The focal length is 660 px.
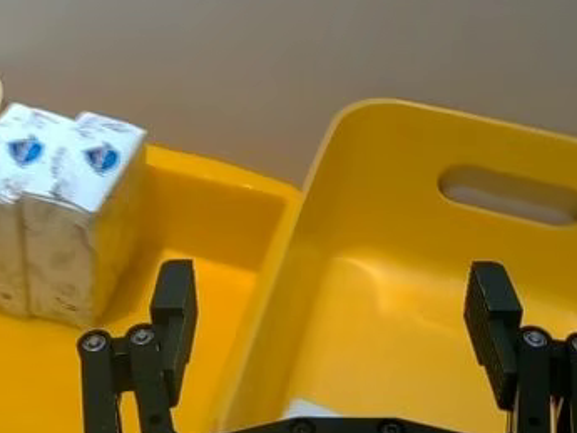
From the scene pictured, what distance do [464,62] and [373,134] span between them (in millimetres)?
60

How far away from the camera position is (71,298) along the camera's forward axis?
0.337m

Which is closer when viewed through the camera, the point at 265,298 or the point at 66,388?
the point at 265,298

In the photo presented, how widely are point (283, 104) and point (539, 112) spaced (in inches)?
5.24

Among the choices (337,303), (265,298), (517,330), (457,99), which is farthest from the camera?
(337,303)

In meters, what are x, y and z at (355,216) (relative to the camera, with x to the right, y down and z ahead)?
(0.039, -0.001, 0.387)

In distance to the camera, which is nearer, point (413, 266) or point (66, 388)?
point (66, 388)

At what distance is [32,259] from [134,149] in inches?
2.84

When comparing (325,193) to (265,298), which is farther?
(325,193)

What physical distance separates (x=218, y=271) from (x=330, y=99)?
4.83 inches

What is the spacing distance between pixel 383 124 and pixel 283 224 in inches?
2.93

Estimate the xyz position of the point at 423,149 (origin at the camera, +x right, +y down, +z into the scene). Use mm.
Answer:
(72, -36, 349)

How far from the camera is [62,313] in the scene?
1.148 feet

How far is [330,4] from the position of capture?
30.7 centimetres

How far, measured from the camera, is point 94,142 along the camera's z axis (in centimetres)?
31.1

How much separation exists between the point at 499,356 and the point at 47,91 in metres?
0.333

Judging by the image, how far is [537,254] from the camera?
0.378 meters

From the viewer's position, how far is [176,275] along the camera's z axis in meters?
0.165

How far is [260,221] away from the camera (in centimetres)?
36.2

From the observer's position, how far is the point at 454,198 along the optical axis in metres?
0.373

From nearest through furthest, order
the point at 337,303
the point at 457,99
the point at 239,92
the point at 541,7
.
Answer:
1. the point at 541,7
2. the point at 457,99
3. the point at 239,92
4. the point at 337,303

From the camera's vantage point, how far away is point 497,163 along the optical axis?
1.132 feet

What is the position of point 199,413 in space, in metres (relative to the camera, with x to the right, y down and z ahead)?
(-0.044, 0.098, 0.338)
